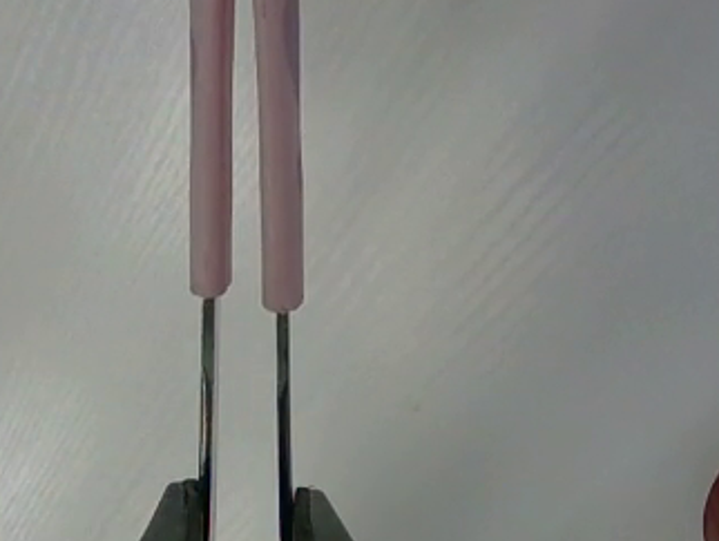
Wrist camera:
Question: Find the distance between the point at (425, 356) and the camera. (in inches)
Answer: About 10.6 inches.

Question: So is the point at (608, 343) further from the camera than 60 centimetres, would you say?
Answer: No

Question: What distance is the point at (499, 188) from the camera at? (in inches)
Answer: 9.5 inches or so.

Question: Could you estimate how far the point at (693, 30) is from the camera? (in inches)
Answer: It's about 8.7 inches away.

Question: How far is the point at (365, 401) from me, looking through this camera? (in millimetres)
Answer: I'd say 278 millimetres.

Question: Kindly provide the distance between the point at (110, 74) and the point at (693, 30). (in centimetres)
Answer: roughly 14.1 centimetres

